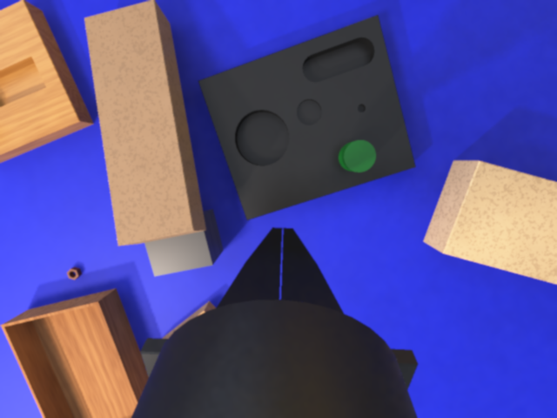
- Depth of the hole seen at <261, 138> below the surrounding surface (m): 0.010
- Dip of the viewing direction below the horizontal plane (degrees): 80
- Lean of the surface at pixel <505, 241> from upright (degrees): 90
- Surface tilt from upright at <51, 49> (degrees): 1
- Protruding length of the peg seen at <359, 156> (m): 0.021
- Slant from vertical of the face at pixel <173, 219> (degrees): 76
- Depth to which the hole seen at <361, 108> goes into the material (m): 0.004
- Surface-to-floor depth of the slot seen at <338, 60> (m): 0.009
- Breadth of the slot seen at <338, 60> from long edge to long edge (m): 0.020
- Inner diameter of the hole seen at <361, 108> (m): 0.006
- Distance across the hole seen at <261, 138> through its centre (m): 0.043
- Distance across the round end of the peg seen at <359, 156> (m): 0.022
